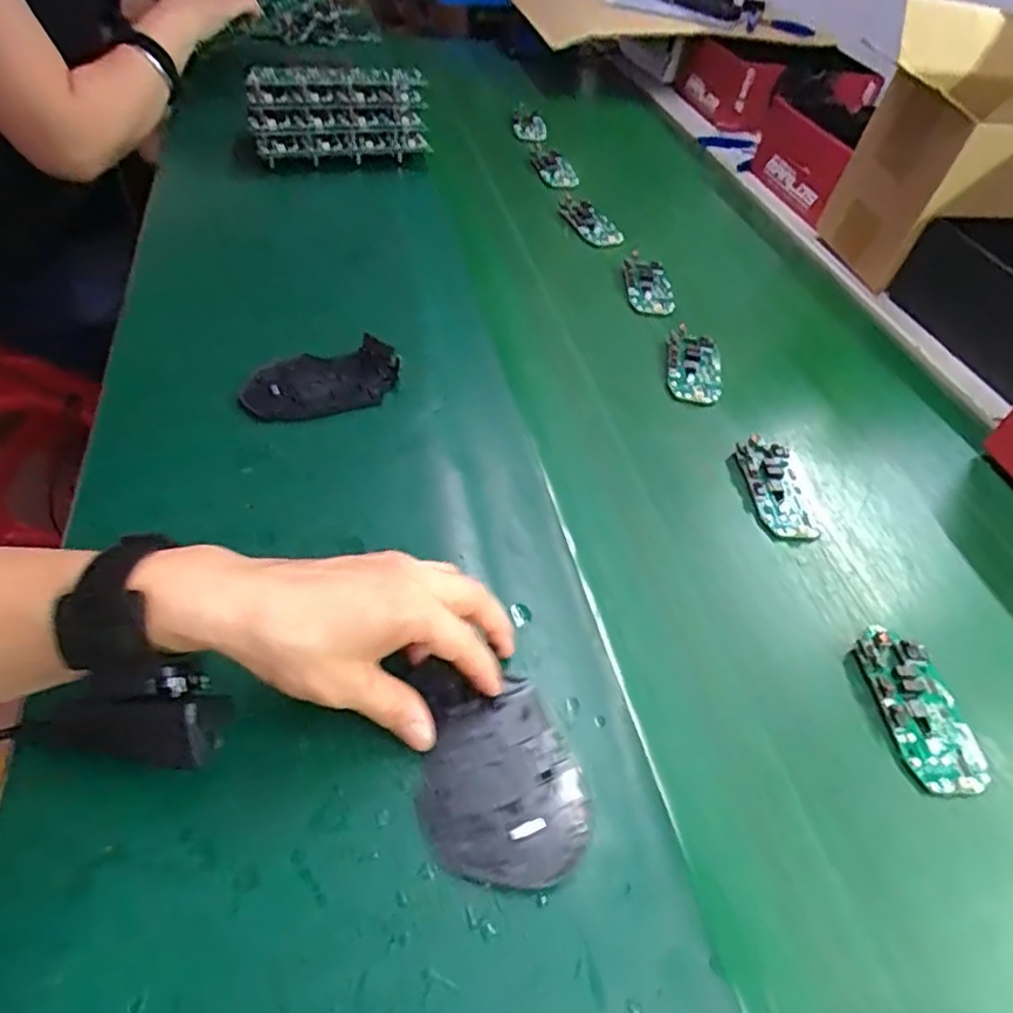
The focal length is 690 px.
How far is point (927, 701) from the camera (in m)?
0.374
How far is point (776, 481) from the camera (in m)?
0.486
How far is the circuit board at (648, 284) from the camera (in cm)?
66.4
